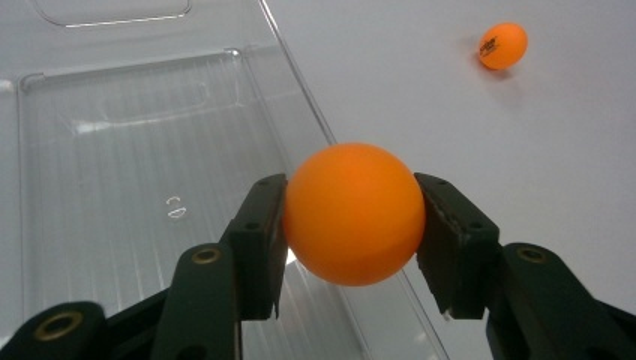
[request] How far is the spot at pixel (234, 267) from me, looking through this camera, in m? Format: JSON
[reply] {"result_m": 0.069}
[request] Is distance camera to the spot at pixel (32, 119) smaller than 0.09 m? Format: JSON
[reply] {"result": false}
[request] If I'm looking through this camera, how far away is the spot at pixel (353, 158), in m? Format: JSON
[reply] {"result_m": 0.071}
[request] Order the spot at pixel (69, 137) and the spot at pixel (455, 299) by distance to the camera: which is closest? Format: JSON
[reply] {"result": "spot at pixel (455, 299)"}
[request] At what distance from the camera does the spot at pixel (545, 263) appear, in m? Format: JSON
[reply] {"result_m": 0.063}
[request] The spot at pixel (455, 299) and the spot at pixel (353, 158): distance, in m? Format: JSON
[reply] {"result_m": 0.039}
